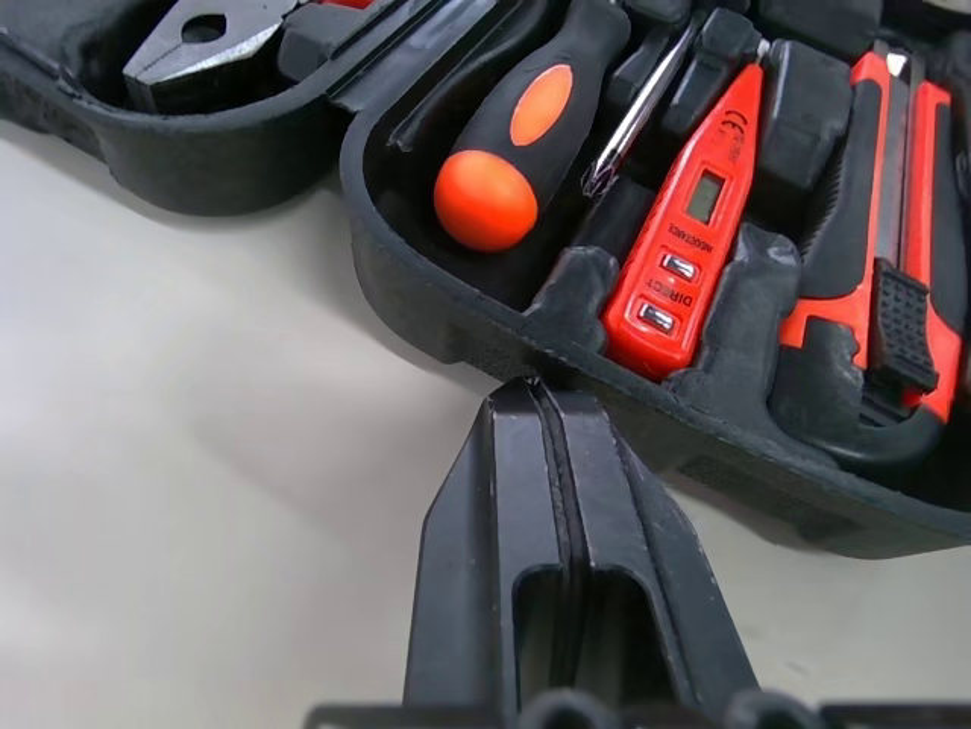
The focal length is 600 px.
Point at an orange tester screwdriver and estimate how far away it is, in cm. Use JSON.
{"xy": [513, 155], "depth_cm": 11.1}
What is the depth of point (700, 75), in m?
0.144
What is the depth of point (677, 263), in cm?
11.2
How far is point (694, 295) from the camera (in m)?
0.110
